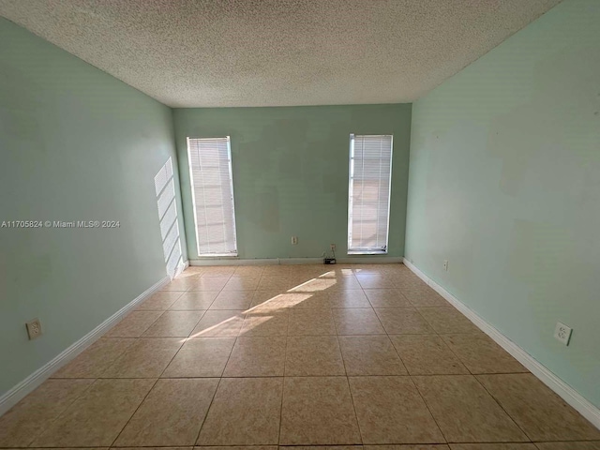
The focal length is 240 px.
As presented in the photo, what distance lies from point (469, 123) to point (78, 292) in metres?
3.75

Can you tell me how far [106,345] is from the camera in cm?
202

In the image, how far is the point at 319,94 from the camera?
2.99 m

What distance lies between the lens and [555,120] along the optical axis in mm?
1487

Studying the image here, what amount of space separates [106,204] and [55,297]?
2.85ft

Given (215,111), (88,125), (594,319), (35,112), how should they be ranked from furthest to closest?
(215,111), (88,125), (35,112), (594,319)

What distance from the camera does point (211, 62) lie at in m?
2.10

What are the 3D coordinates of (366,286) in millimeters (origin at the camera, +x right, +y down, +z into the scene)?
(851, 791, 3051)

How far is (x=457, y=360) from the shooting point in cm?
178

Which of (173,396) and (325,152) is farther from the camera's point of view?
(325,152)

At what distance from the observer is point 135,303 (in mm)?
2600

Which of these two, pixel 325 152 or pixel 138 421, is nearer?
pixel 138 421

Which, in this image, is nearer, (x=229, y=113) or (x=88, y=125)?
(x=88, y=125)

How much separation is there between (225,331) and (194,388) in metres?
0.61

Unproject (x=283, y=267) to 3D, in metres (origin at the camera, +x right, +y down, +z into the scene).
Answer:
(-0.26, 0.69, 3.81)

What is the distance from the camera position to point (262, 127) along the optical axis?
3.53 m

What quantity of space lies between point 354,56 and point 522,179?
1.63 meters

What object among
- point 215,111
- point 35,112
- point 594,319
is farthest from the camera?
point 215,111

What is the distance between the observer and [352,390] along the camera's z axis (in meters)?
1.54

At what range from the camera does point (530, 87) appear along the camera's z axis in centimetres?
164

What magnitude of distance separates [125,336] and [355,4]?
3115mm

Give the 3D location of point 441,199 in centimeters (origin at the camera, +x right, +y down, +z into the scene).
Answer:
(165, -30, 278)

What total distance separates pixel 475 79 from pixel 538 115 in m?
0.82
